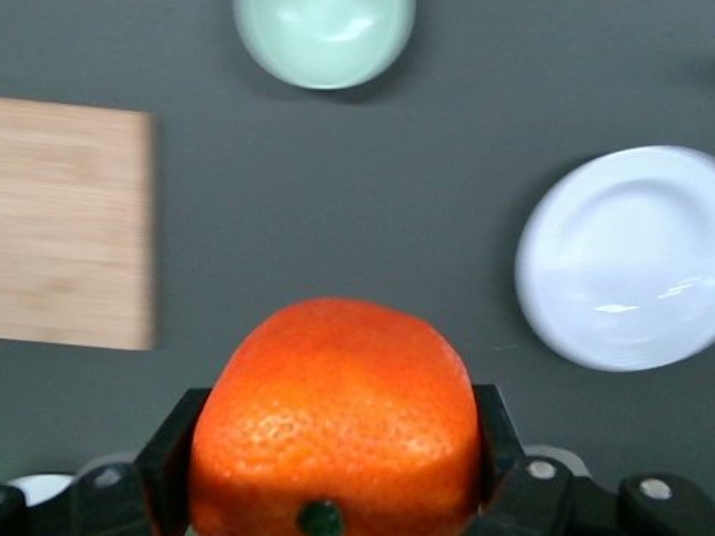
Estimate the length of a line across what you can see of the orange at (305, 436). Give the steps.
True span ≈ 6.0 cm
Edges: (193, 436), (478, 436)
Span in the image = 478 - 193 = 285 px
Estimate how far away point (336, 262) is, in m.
0.587
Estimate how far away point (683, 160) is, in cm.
53.4
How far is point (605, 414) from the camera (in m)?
0.624
